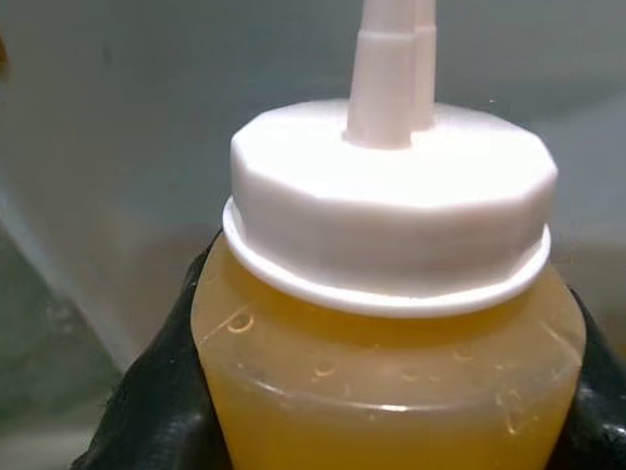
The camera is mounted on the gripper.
* **distance camera to pixel (528, 195):** 5.4 cm
* **distance from pixel (349, 343) to pixel (267, 461):** 2.0 cm
* **depth reading for pixel (484, 324):** 6.2 cm
* **pixel (198, 415) vs pixel (71, 420) farther:** pixel (71, 420)
* **pixel (267, 461) camera range:** 6.1 cm
